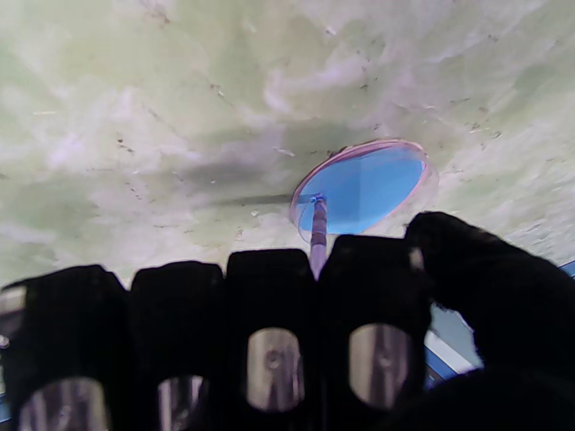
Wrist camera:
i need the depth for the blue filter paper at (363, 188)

20.3 cm

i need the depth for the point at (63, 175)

13.6 cm

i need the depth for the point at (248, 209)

19.3 cm

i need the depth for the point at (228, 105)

13.2 cm

